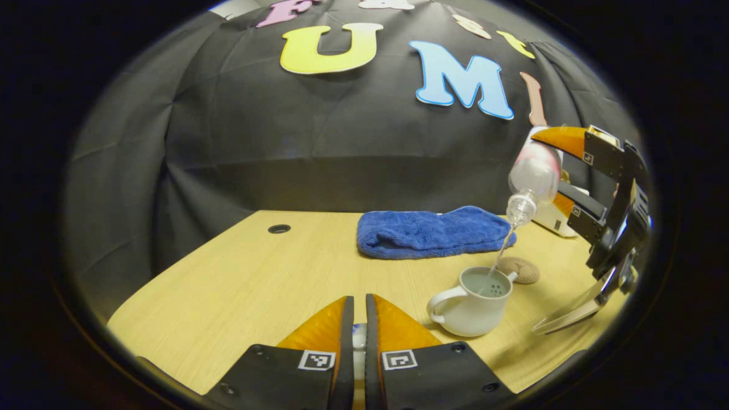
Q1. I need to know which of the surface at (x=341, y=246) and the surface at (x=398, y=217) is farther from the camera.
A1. The surface at (x=398, y=217).

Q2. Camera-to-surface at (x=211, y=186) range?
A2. 0.516 m.

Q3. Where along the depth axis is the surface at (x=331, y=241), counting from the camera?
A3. 0.401 m.

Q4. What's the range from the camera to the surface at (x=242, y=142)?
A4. 0.491 m.

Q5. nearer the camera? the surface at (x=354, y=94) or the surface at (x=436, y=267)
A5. The surface at (x=436, y=267).

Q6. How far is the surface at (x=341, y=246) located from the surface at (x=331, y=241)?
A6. 0.031 m.

